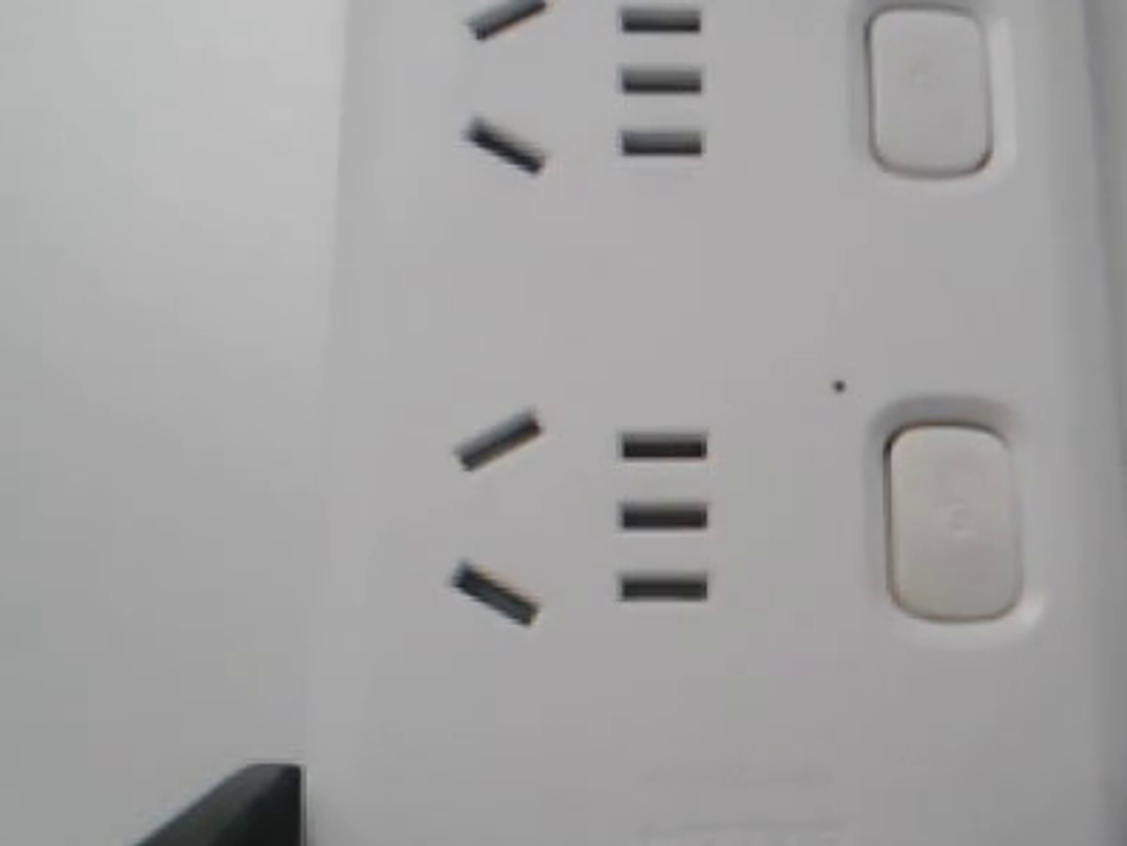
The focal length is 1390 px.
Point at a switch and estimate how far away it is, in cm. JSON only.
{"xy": [955, 520], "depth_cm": 11.4}
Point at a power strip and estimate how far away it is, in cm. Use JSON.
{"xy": [733, 779], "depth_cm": 10.8}
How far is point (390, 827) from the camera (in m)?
0.106
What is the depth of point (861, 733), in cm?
10.9
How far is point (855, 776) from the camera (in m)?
0.108
